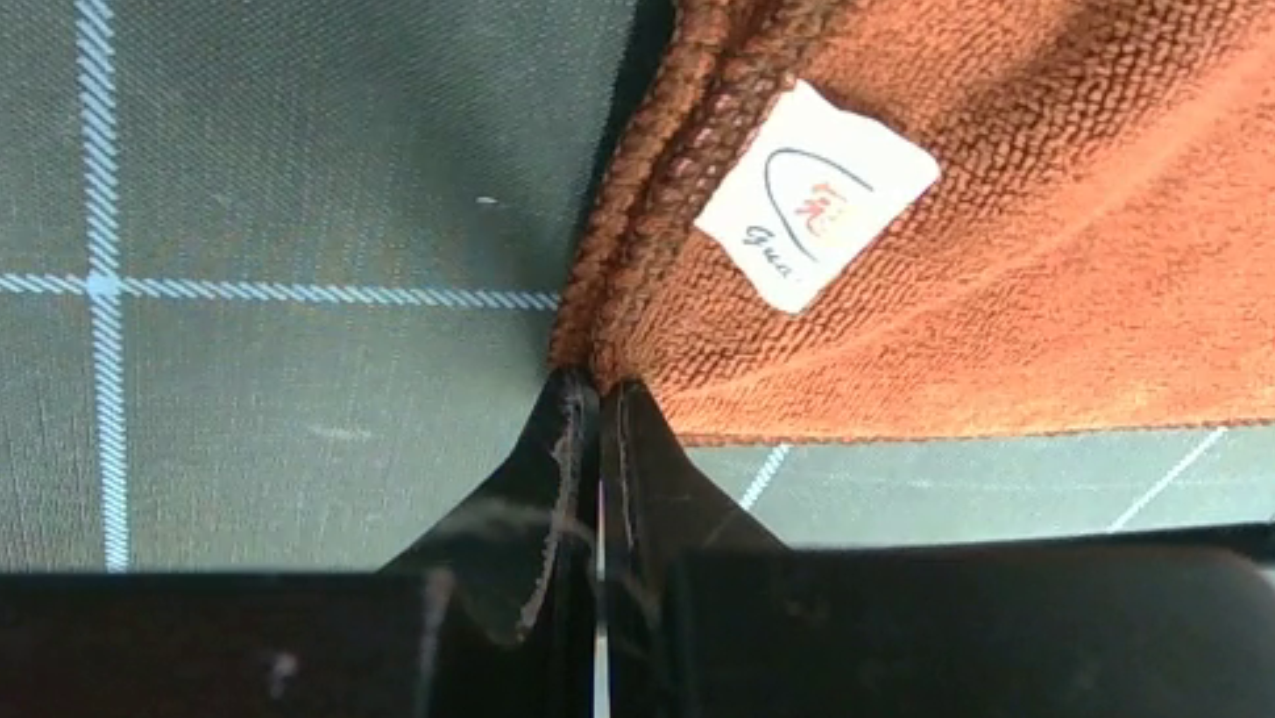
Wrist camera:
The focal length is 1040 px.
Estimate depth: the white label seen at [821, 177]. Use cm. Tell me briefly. In this image, the depth of the white label seen at [821, 177] is roughly 12.2 cm.
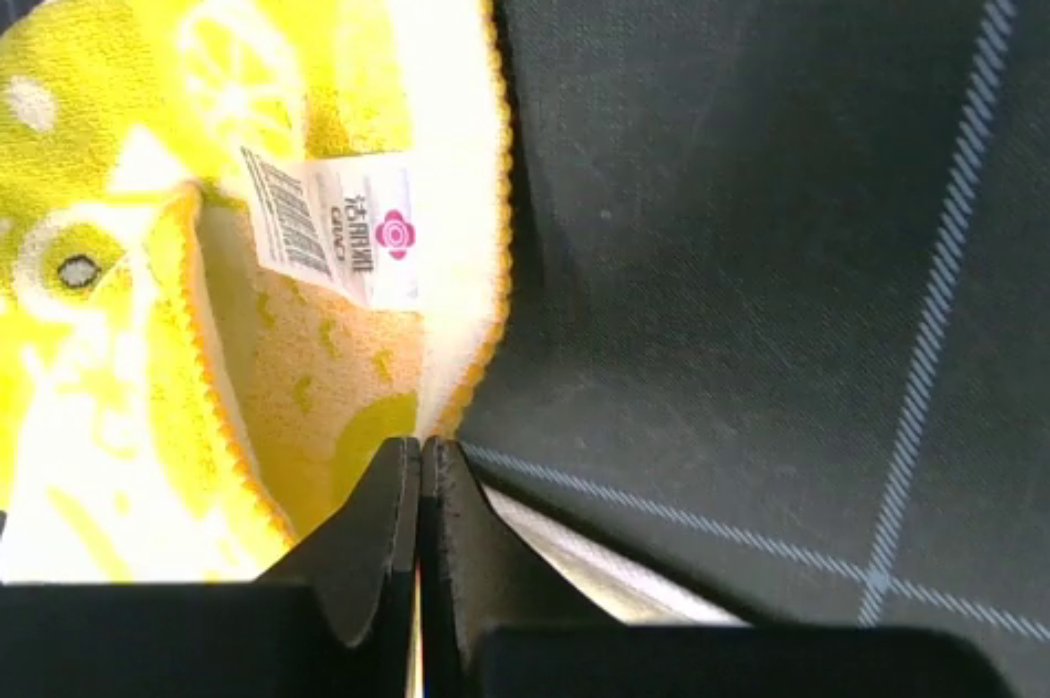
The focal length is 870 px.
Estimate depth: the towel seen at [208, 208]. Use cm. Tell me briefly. In this image, the depth of the towel seen at [208, 208] is roughly 19.4 cm.
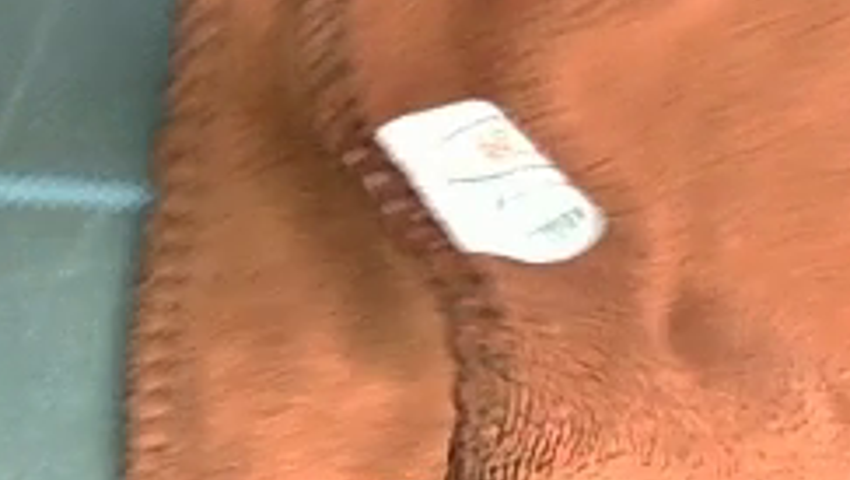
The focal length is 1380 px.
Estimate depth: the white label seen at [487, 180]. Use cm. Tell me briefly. In this image, the depth of the white label seen at [487, 180] is roughly 17.8 cm.
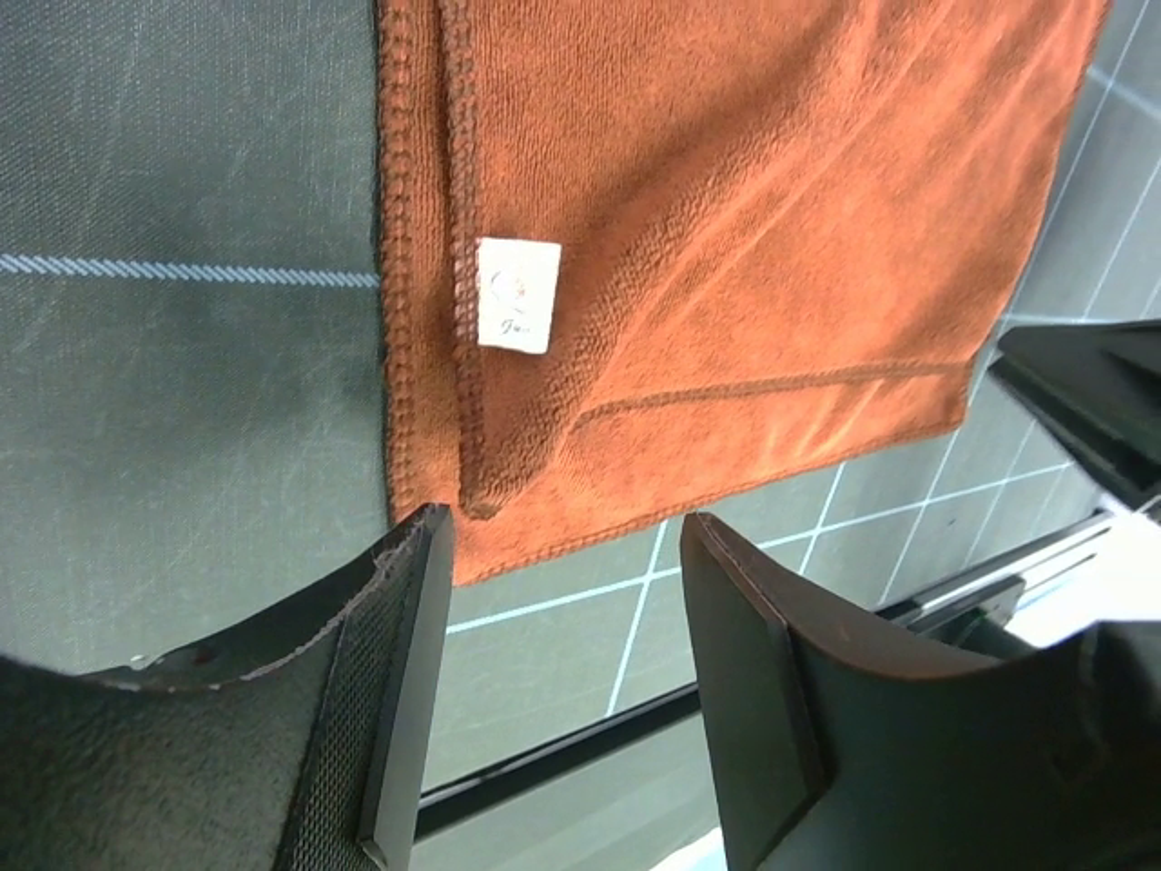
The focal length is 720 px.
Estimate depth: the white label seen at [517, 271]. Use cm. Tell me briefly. In this image, the depth of the white label seen at [517, 271] is roughly 16.0 cm.
